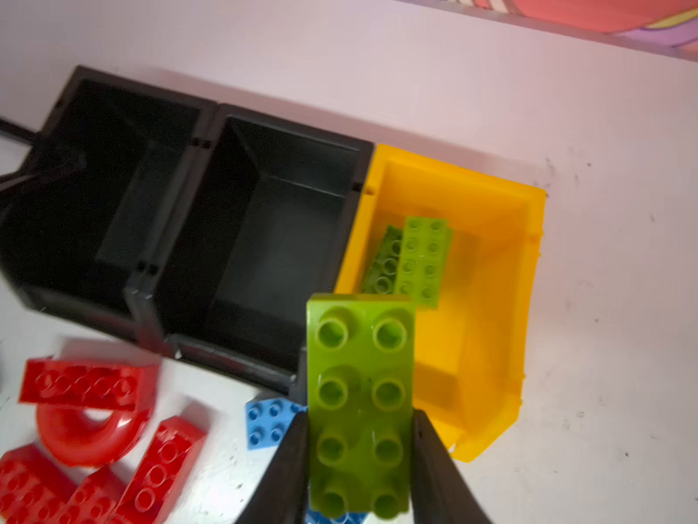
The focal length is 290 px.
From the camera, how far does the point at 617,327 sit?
247mm

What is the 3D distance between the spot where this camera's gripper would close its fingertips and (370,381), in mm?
22

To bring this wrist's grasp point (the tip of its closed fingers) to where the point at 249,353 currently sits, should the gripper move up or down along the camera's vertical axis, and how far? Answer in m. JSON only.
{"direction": "down", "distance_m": 0.022}

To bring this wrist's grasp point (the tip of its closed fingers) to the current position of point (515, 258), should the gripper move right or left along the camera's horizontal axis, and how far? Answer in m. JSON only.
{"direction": "right", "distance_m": 0.116}

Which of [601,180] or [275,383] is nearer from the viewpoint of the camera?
[275,383]

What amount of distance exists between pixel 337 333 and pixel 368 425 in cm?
2.6

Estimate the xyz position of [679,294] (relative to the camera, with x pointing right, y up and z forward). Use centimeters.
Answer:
(29.4, -2.7, 25.0)

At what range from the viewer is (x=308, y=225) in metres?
0.279

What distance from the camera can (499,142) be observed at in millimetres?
290

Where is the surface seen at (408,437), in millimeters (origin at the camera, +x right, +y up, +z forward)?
(17, -47, 84)

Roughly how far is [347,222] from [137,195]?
0.227 m

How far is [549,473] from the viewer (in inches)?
8.90

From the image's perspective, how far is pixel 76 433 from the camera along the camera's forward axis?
0.241 meters

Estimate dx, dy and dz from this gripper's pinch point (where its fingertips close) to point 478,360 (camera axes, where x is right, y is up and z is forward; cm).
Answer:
(9.7, -2.1, 12.6)

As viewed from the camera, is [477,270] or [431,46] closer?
[477,270]

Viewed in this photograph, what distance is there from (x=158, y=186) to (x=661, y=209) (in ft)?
1.590

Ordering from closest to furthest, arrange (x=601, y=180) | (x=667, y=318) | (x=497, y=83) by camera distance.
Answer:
(x=667, y=318) → (x=601, y=180) → (x=497, y=83)

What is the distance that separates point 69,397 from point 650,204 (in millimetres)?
532

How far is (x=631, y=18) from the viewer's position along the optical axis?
0.315m

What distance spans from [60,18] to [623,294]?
0.654 metres

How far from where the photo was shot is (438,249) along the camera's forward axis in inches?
9.00

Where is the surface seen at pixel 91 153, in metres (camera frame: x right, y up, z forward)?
(-0.222, 0.088, 0.261)

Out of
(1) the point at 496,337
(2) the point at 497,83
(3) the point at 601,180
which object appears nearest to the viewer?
(1) the point at 496,337

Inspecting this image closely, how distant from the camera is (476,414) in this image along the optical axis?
0.202 meters

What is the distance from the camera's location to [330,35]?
12.88 inches

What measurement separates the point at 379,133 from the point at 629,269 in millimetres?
261

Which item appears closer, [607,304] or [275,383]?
[275,383]
